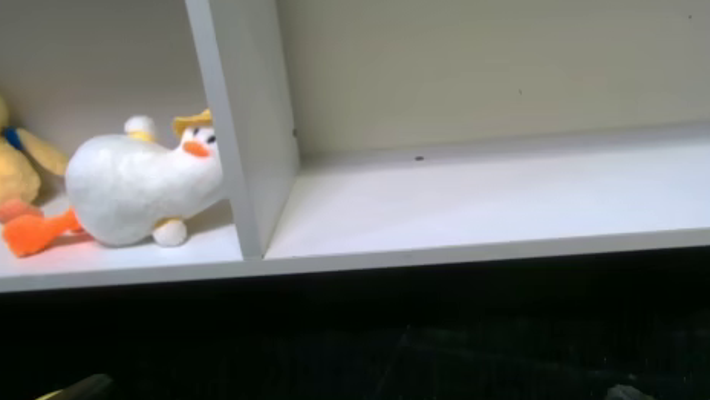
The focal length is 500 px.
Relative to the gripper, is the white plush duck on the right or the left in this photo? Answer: Left.
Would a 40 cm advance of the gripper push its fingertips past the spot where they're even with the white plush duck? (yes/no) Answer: Yes.
